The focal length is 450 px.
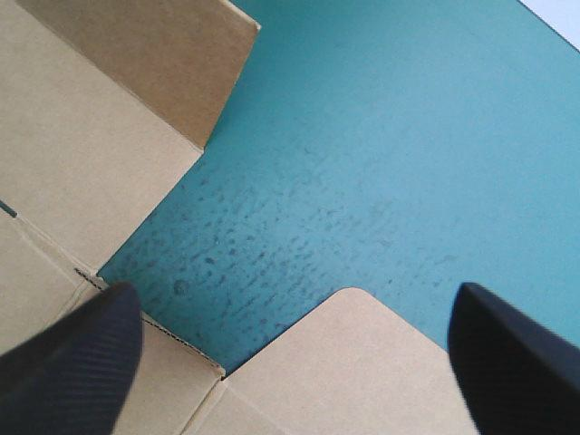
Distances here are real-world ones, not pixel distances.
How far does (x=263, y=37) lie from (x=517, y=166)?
0.209m

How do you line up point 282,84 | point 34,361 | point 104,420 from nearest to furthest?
point 34,361
point 104,420
point 282,84

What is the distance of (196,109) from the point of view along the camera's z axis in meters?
0.279

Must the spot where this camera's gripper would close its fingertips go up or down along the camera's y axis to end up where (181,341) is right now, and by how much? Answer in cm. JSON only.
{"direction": "down", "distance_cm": 5.7}

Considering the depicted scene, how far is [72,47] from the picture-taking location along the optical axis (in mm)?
299

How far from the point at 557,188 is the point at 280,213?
20.9cm

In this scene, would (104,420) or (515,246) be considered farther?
(515,246)

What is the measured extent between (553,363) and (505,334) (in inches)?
0.53

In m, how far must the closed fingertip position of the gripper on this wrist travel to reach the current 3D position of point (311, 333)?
0.177

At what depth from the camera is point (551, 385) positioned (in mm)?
78

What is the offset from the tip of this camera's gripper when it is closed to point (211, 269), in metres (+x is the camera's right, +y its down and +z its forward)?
(-0.051, 0.015, 0.165)

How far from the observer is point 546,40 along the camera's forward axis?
14.18 inches

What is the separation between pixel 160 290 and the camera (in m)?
0.280

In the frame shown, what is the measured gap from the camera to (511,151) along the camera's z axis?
33.6cm

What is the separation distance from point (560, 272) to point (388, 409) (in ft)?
0.520

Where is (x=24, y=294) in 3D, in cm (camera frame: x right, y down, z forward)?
(-15.8, 5.8, 27.0)

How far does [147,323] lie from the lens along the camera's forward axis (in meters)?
0.277

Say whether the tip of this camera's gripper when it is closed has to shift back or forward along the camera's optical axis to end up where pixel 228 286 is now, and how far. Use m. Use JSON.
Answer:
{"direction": "forward", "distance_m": 0.165}

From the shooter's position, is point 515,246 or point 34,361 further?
point 515,246

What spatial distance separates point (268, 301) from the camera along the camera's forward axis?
28.9 cm

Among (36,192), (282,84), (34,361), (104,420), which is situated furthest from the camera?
(282,84)

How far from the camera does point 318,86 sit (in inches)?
12.67

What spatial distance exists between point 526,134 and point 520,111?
18mm

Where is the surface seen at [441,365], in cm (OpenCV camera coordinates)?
(10.1, 11.2, 29.9)

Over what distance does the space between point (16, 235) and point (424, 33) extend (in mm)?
314

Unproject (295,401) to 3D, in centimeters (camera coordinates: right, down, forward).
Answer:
(0.4, 12.8, 28.1)

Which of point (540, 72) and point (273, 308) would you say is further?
point (540, 72)
